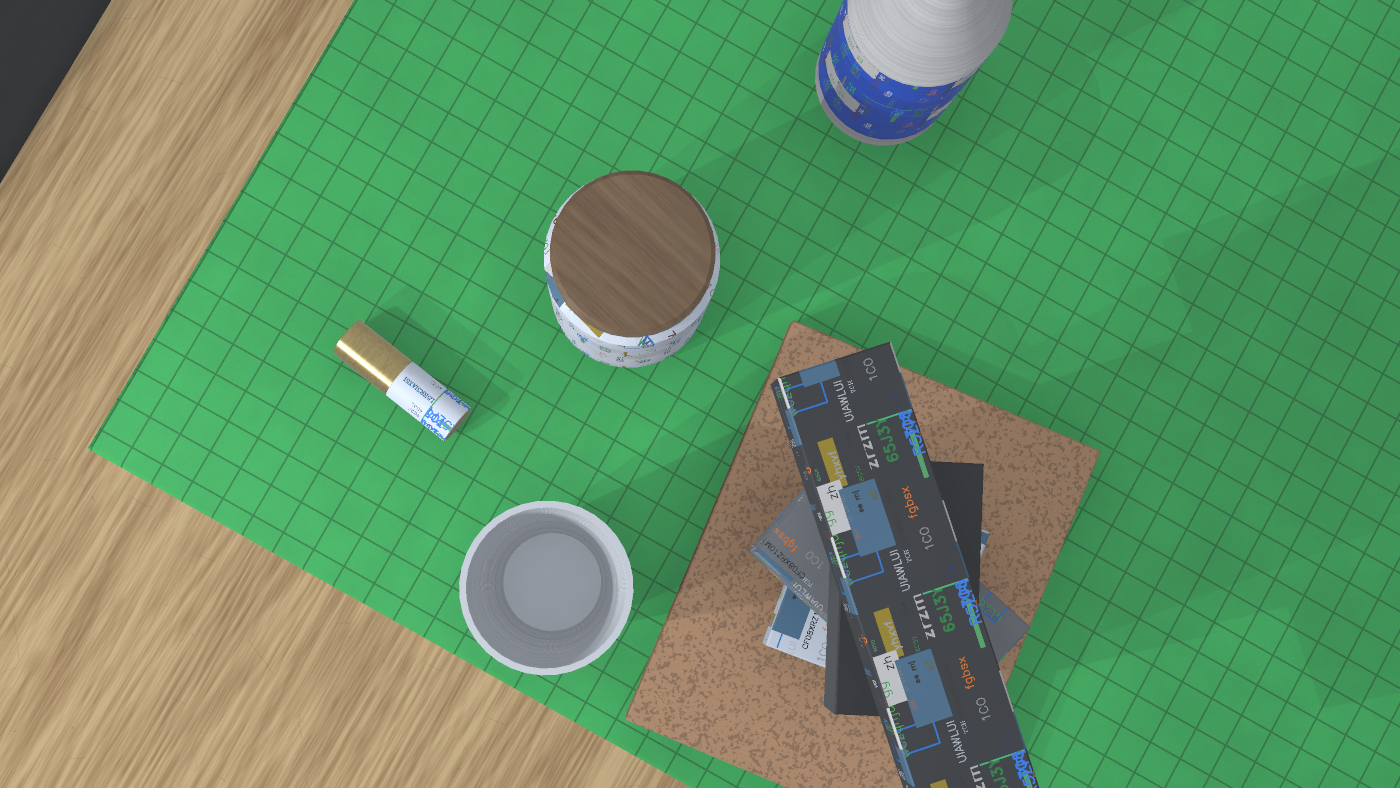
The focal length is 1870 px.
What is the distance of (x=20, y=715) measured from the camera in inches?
59.99

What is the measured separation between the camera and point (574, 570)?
92.4 centimetres

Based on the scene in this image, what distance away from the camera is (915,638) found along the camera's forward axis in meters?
0.761

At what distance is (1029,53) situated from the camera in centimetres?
95.8

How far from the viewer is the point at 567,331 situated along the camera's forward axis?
89.3 centimetres

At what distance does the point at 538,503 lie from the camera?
834 mm

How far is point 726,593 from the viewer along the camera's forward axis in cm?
90.9

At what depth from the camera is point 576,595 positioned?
923 millimetres

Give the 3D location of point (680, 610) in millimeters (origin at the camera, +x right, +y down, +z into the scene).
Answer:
(-9, 105, 908)

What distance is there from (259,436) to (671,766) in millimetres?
260

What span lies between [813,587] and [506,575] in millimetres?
168

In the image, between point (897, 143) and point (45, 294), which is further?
point (45, 294)

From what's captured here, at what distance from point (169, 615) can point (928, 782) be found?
940mm

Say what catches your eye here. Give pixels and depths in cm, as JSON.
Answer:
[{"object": "cup", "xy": [546, 588], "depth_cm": 92.2}]

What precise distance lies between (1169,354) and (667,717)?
1.025 feet

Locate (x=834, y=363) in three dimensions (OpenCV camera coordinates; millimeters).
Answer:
(55, -13, 768)

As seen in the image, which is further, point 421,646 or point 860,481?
point 421,646

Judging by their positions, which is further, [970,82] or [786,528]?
[970,82]
